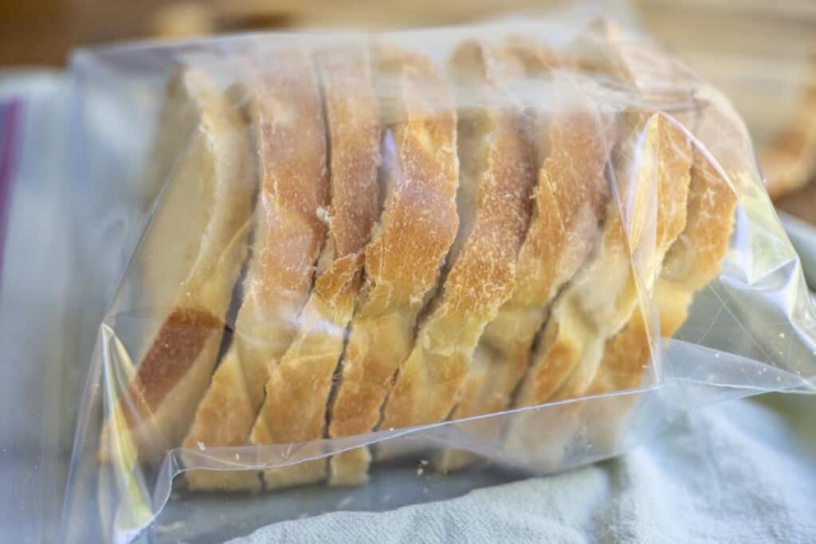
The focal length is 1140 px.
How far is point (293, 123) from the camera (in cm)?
28.1
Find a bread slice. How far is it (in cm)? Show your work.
Position in the image: (335, 269)
Endpoints: (289, 484), (367, 50)
Size in the image = √((367 − 289)² + (484 − 50)²) = 441 px
Real size ≈ 10.5 cm
Distance = focal length × real size ÷ size in the image = 1140 × 10.5 ÷ 441 = 27.1 cm
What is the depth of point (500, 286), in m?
0.268
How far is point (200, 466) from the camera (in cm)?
27.7
